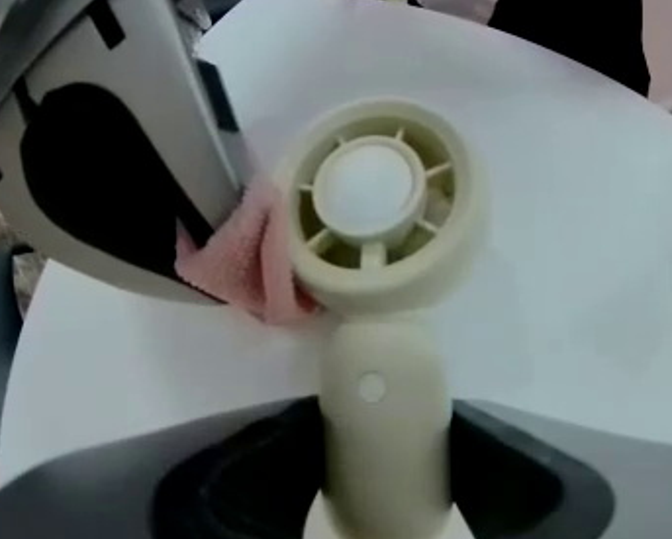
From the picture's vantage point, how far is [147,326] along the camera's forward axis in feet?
0.485

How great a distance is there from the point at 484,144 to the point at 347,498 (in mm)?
163

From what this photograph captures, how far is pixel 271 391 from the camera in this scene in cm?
12.7

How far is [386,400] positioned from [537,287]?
8.4cm

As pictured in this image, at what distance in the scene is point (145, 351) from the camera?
14.5cm

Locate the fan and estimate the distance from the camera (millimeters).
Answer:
[375,200], 91 millimeters

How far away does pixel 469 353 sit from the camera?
11.1cm

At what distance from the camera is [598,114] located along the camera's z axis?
0.387 ft

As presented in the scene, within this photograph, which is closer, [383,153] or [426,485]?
[426,485]

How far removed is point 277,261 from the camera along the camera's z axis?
0.087 meters

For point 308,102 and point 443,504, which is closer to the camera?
point 443,504

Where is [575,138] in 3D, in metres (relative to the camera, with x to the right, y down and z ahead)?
(0.128, -0.072, 0.119)

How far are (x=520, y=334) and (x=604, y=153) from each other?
0.371ft

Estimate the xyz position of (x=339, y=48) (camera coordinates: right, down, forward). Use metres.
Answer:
(-0.002, -0.149, 0.170)

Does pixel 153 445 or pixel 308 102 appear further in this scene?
pixel 308 102

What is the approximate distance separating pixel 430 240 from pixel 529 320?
65 mm

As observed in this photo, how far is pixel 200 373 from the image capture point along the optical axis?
13.6 cm

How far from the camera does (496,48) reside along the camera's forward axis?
146 mm
